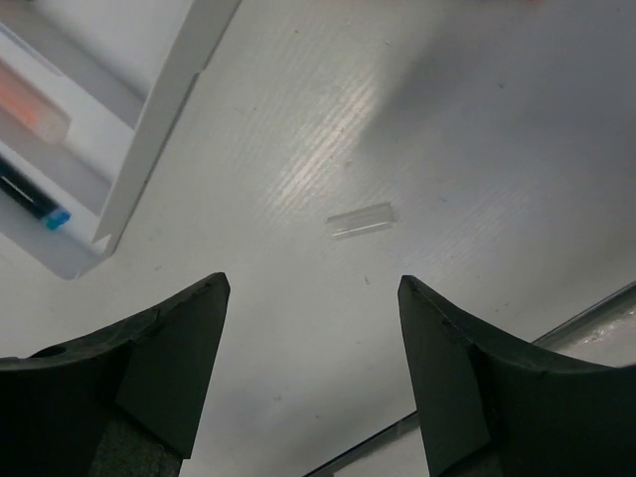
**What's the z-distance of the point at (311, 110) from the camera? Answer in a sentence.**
It's about 232 mm away.

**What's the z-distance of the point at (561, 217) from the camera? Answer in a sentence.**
It's about 219 mm away.

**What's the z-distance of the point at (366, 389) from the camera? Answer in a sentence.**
It's about 321 mm away.

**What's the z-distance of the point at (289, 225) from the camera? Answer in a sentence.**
It's about 271 mm away.

